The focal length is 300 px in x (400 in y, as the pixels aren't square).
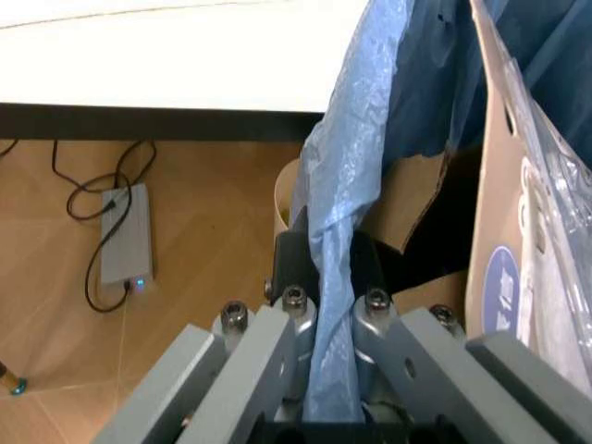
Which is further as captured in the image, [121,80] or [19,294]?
[19,294]

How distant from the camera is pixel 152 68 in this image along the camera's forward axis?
0.660ft

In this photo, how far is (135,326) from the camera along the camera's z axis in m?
0.852

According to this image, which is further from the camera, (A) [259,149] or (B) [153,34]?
(A) [259,149]

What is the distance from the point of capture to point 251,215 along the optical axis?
1.057 metres

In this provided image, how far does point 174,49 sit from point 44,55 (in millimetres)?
79

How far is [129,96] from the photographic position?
0.197 m

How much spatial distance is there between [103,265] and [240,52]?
842mm

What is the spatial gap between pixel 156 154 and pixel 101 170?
0.181 metres

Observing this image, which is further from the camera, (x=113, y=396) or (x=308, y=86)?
(x=113, y=396)

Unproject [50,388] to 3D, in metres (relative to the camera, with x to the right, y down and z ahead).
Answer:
(-0.620, 0.315, 0.761)

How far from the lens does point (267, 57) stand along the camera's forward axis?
0.222 meters

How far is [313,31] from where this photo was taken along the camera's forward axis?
0.241 m

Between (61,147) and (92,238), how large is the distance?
0.307 metres

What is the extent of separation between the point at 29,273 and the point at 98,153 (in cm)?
35.5

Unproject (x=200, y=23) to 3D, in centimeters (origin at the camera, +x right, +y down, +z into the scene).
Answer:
(-7.0, -11.2, 22.5)

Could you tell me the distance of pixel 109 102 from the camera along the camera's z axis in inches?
7.82

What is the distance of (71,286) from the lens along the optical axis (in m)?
0.861

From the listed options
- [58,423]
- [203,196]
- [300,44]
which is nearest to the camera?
[300,44]

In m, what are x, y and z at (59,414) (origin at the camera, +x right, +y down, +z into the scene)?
(-0.583, 0.358, 0.744)

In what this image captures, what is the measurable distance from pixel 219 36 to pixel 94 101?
9.2 centimetres

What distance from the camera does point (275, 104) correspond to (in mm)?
216

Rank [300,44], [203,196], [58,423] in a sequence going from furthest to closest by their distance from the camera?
[203,196], [58,423], [300,44]
